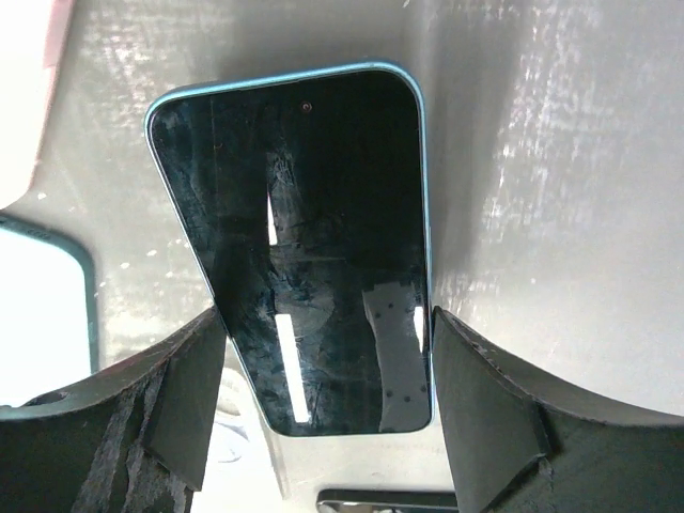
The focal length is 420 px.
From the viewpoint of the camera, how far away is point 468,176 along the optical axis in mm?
129

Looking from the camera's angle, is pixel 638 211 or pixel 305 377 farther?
pixel 305 377

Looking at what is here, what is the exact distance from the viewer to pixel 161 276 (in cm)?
16.9

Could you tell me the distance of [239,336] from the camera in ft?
0.474

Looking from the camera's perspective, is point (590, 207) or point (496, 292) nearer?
point (590, 207)

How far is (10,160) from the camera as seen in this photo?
132 millimetres

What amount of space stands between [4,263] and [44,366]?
6.7cm

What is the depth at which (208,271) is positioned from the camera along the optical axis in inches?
5.10

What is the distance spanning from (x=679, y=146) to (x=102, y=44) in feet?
0.540

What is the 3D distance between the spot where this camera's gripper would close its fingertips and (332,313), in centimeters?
1.2

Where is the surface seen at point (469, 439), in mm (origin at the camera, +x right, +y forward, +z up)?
(32, 105, -45)

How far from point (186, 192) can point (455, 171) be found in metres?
0.079

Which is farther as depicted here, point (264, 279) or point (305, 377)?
point (305, 377)

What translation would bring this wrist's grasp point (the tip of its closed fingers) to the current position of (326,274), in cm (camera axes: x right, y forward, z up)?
(-0.1, -2.0, 1.6)

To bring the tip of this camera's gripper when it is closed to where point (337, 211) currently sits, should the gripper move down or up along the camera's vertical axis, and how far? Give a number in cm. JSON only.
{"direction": "up", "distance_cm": 3.4}

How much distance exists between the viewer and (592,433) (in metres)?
0.056

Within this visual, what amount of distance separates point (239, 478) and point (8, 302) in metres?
0.173

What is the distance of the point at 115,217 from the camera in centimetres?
15.3

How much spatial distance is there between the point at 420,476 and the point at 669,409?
0.132 metres

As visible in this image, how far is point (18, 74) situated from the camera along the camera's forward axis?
0.377 feet

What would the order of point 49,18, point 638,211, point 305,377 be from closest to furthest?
point 49,18 < point 638,211 < point 305,377

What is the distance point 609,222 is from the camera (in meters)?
0.133

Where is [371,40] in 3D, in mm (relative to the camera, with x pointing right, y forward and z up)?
(8, 108, 57)

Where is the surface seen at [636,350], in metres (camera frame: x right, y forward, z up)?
(0.117, 0.165, -0.036)

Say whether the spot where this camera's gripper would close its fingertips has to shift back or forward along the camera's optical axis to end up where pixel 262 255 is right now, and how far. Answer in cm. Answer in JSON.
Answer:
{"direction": "back", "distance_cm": 2.4}

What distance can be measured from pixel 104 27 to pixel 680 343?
0.735ft

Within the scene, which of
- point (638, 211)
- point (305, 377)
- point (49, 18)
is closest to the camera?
point (49, 18)
